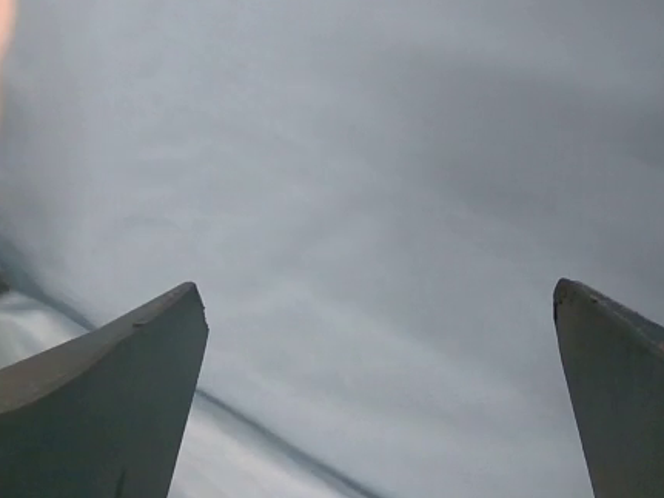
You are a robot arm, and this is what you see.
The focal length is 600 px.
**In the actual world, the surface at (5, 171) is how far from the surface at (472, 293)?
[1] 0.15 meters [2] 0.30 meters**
2

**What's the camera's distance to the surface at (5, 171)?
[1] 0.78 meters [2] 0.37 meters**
2

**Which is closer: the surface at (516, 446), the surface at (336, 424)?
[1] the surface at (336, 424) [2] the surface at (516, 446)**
2

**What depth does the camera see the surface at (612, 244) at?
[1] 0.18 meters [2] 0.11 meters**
1

